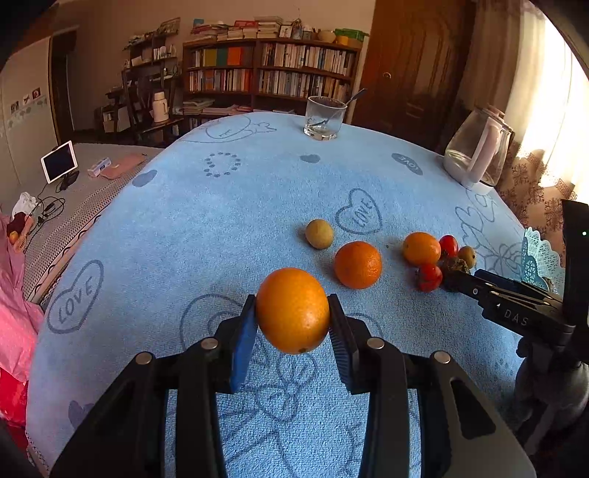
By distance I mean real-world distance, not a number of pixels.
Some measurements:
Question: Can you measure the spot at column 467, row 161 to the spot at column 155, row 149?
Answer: 1434 mm

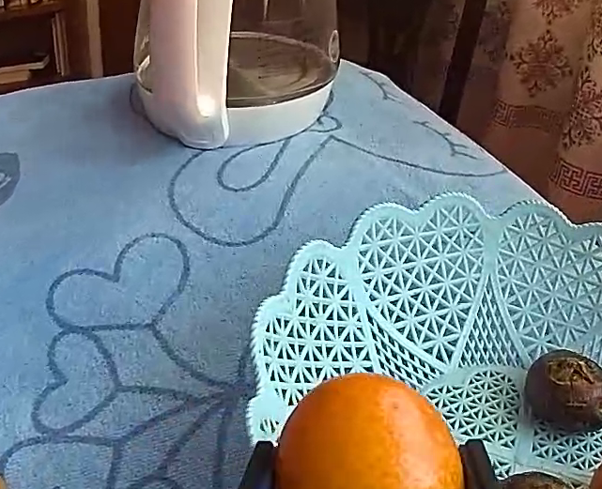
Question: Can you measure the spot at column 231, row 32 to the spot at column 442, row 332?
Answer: 238 mm

